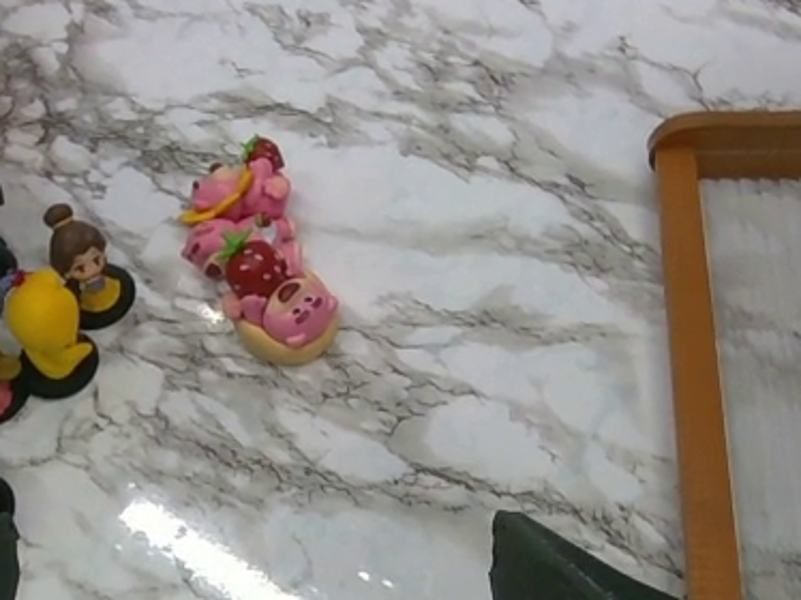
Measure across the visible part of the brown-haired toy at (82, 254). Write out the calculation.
Real span ≈ 7.2 cm
Endpoints: (56, 204), (116, 320)
Span in the image = √((116 - 56)² + (320 - 204)²) = 131 px
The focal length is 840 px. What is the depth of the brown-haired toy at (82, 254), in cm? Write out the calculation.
Distance = focal length × real span / span in the image = 840 × 7.2 / 131 = 46.2 cm
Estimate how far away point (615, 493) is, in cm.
40.1
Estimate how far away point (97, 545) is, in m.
0.43
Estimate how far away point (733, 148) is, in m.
0.45
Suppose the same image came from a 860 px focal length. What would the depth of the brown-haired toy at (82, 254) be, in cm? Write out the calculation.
Distance = focal length × real span / span in the image = 860 × 7.2 / 131 = 47.3 cm
